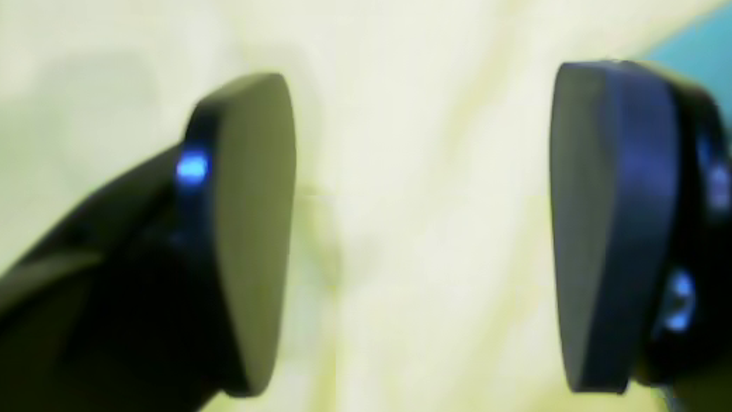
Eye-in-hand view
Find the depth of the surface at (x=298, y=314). Approx. 226 millimetres
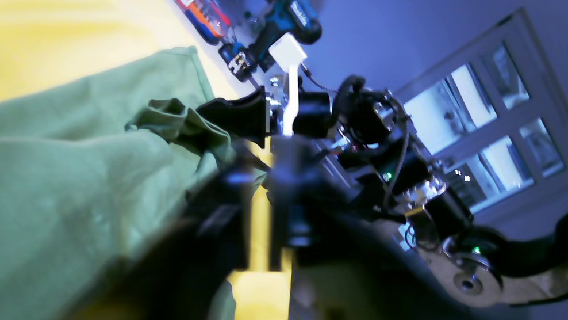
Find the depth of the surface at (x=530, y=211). Approx. 2446 millimetres
